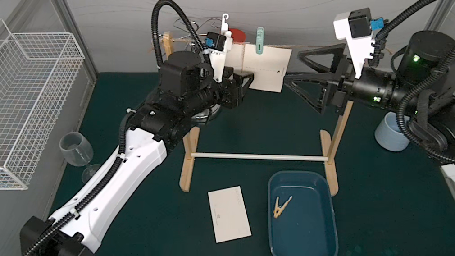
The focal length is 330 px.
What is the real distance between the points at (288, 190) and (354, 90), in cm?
51.8
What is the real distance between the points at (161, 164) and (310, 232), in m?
0.503
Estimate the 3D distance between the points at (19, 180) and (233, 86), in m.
0.415
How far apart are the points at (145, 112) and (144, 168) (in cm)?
9.5
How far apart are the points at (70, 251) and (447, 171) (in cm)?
49.2
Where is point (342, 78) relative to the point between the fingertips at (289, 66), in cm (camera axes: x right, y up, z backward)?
6.4, -2.5, 7.3
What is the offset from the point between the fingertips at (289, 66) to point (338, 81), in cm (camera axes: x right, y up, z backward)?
5.5, -3.1, 8.4
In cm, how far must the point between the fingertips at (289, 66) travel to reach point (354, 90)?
11.1
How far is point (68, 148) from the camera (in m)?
0.836
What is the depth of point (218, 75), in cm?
64.4
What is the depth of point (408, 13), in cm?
40.9
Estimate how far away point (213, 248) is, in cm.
85.2
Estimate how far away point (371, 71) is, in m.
0.493
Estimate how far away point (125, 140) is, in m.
0.507
